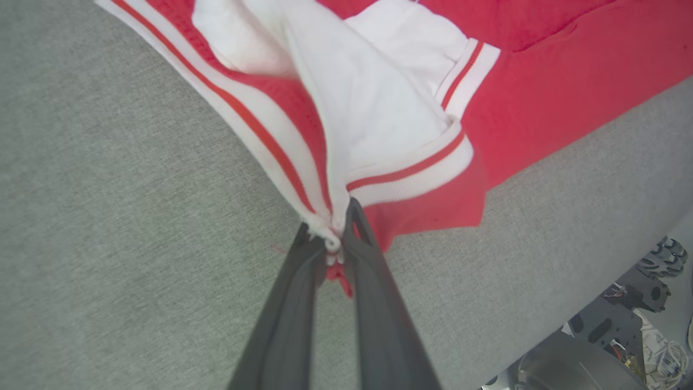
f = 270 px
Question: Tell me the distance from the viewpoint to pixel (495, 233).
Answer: Somewhere near 6.5 inches.

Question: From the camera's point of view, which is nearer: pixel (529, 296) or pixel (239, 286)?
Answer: Pixel (239, 286), I think.

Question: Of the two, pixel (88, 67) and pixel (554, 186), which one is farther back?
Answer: That would be pixel (554, 186).

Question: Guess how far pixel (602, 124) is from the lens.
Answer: Around 6.9 inches.

